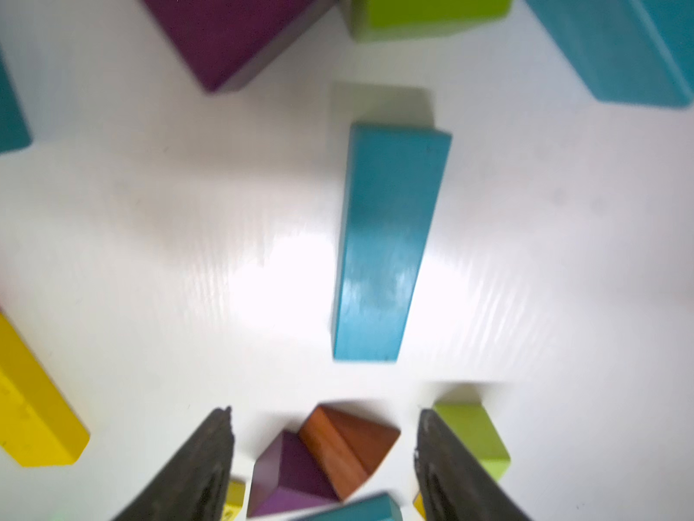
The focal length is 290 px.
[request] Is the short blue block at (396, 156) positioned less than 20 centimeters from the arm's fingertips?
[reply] yes
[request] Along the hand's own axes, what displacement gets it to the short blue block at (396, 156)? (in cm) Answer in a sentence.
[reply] You'd move 2.1 centimeters to the right, 7.4 centimeters up and 2.9 centimeters forward.
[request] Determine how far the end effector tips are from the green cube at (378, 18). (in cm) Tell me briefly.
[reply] Close to 10.4 centimeters.
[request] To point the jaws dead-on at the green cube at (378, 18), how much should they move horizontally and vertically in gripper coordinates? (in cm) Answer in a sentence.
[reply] To line the gripper up with the green cube at (378, 18) in its own frame, it should move 1.1 centimeters to the right and 10.2 centimeters up.
